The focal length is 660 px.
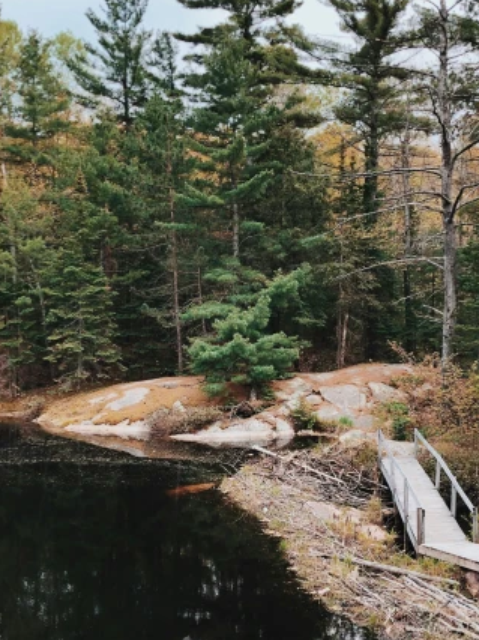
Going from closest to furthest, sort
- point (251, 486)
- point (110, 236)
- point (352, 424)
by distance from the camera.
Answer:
point (251, 486) → point (352, 424) → point (110, 236)

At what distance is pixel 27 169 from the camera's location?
1475 inches

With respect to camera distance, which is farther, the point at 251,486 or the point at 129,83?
the point at 129,83

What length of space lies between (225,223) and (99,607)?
19.4 m

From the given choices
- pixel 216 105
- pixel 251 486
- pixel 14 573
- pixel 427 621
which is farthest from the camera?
pixel 216 105

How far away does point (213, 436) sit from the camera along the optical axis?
23.6m

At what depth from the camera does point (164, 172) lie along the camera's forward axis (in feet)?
95.2

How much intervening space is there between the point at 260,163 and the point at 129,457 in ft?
43.8

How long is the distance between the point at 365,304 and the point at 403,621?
65.4 feet

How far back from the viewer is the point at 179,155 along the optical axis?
92.4 feet

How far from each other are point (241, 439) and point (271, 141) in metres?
11.9

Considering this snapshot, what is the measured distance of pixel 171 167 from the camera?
93.2 ft

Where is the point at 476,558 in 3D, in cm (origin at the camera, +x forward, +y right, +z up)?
(991, 365, -366)

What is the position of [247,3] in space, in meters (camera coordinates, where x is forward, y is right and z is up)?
(28.85, 0.36, 13.61)

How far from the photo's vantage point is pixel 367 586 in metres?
10.5

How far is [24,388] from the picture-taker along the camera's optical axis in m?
31.5

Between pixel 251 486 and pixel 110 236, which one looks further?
pixel 110 236

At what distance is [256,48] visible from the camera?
1114 inches

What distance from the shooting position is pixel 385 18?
25.9 m

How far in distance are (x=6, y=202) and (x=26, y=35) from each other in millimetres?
17079

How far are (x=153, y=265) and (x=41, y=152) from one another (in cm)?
848

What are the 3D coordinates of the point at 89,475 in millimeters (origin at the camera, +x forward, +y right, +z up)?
(18482, -4119, -4291)
